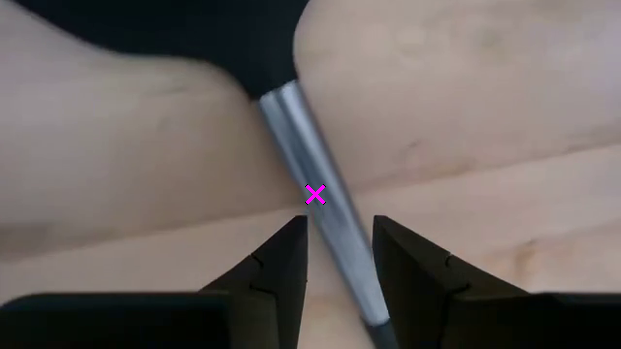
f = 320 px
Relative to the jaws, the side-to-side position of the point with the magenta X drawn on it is 0.4 inches to the left.
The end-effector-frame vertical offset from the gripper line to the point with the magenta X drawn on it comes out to 0.3 inches up.
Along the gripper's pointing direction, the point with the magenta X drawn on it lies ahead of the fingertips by 0.6 inches.
